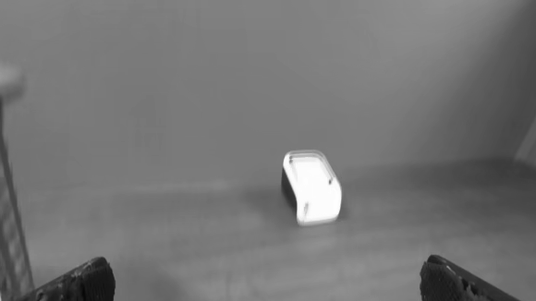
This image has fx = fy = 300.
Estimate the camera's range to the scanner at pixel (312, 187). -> Approximately 54.6 cm
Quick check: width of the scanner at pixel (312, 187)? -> Approximately 10.8 cm
